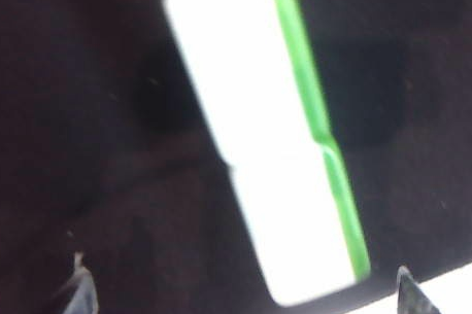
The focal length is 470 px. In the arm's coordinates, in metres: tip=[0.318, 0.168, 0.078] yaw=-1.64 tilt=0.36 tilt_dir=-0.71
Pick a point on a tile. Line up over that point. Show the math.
Tile: at (307, 259)
Where the gripper would land: (227, 187)
Error right in the picture ≈ 0.012 m
Error up in the picture ≈ 0.005 m (measured parallel to the ground, though from here the point appears below the landing spot)
Picture right, in the arm's axes = (cos(yaw), sin(yaw)) = (cos(-1.64), sin(-1.64)) = (-0.069, -0.998)
Picture up, in the arm's axes = (-sin(yaw), cos(yaw)) = (0.998, -0.069)
Move = error right · picture right + error up · picture up = 0.012 · (-0.069, -0.998) + 0.005 · (0.998, -0.069) = (0.004, -0.012) m
Goal = tip + move = (0.318, 0.168) + (0.004, -0.012) = (0.322, 0.156) m
Distance to move = √(0.004² + (-0.012)²) = 0.013 m
Lined up already (within 0.02 m)? 0.013 < 0.02, so yes
